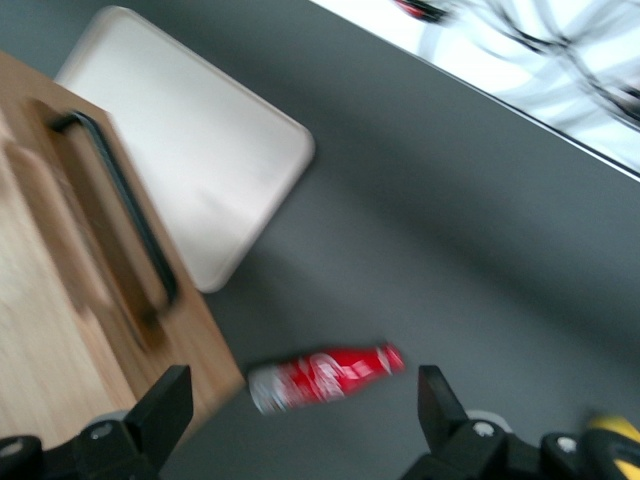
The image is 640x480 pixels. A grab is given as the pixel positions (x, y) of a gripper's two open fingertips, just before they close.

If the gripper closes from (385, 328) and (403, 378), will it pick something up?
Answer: No

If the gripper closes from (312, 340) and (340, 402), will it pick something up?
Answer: Yes

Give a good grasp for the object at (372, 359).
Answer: [[318, 345], [332, 396]]

